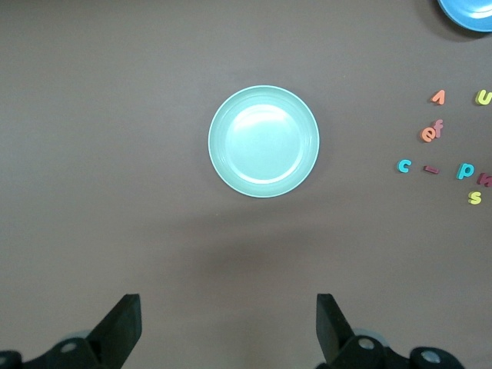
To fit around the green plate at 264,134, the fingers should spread 195 millimetres.
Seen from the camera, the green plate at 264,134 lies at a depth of 543 millimetres.
